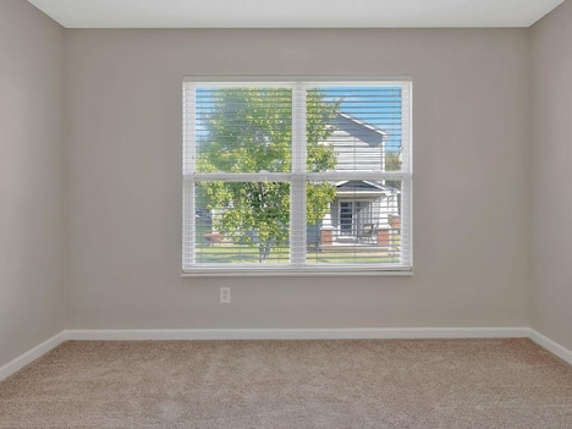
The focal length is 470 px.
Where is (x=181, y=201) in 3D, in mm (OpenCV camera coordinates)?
(-832, -110, 3809)

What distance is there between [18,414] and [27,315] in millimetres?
928

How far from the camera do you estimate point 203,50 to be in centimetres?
374

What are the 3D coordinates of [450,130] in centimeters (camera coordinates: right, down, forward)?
(131, -67, 373)

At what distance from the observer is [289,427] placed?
2.44 metres

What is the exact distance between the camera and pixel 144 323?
12.7 ft

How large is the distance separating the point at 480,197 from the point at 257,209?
5.89 feet

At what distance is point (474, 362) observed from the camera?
3279 mm

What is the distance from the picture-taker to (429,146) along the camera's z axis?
374cm

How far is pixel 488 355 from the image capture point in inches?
134

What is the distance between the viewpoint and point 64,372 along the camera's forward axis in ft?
10.5

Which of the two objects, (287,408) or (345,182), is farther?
(345,182)

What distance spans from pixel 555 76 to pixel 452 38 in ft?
2.69

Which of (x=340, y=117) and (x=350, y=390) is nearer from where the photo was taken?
(x=350, y=390)

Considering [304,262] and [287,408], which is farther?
[304,262]

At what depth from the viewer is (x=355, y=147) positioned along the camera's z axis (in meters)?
3.83

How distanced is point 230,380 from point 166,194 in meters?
1.55

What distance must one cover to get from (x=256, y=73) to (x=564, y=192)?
2.44 metres

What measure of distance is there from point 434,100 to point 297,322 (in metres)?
2.08

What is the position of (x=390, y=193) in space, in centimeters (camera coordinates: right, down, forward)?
(85, -17, 383)

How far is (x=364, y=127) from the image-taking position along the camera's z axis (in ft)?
12.5
